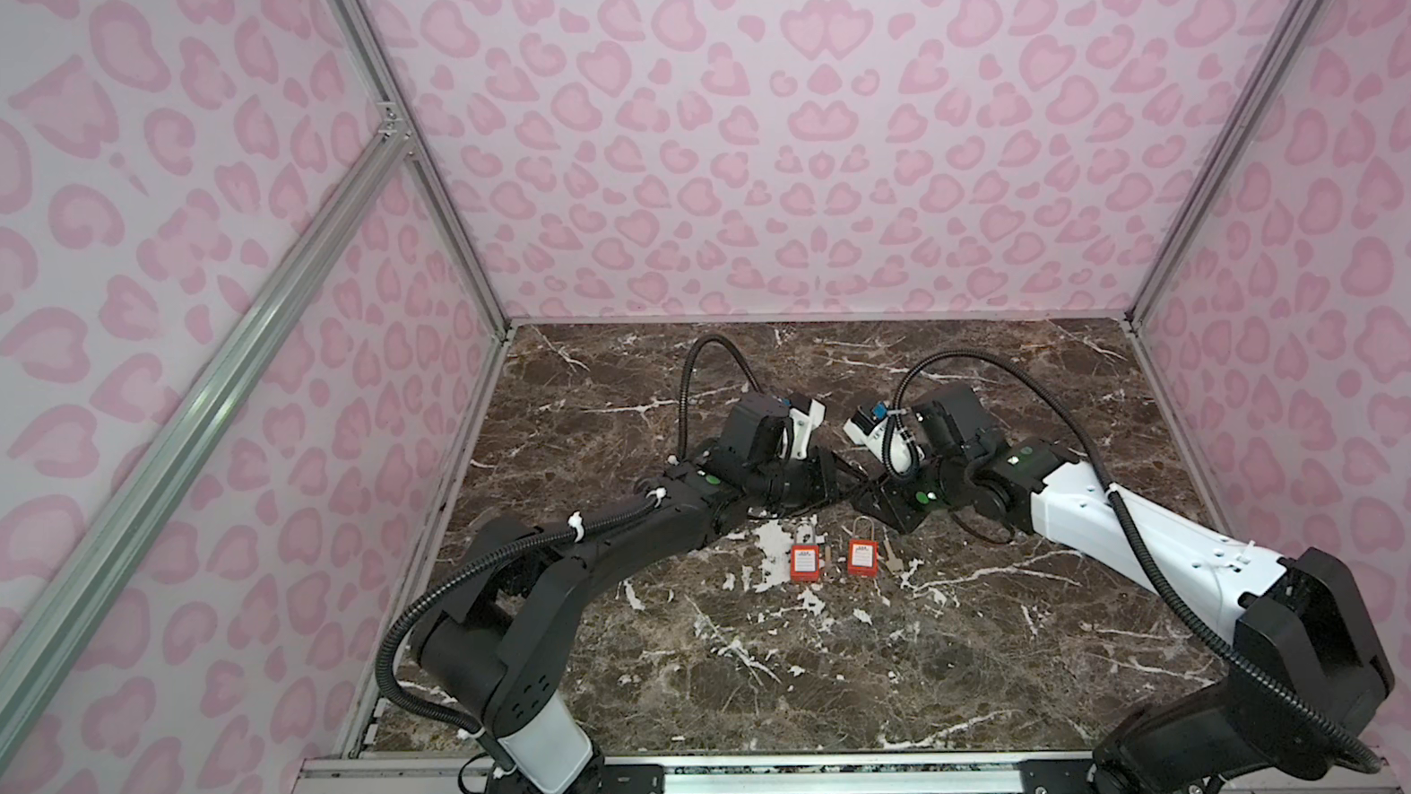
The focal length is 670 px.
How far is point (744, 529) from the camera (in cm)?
96.1
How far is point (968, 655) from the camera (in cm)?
85.2
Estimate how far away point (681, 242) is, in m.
1.141
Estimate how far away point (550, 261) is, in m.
1.164
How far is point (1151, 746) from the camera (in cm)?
60.8
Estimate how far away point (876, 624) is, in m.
0.880
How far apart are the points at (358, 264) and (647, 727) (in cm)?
70.3
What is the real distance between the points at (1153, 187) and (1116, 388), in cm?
32.7
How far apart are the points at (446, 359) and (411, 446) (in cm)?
16.9
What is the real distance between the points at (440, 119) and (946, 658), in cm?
101.5
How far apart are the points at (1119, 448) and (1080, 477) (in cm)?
54.3
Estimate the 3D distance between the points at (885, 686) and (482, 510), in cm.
62.0
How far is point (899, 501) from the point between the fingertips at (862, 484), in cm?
11.3
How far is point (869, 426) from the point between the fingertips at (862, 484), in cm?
13.1
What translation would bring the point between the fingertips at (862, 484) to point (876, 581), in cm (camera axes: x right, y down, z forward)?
2.5, 14.2, 6.2
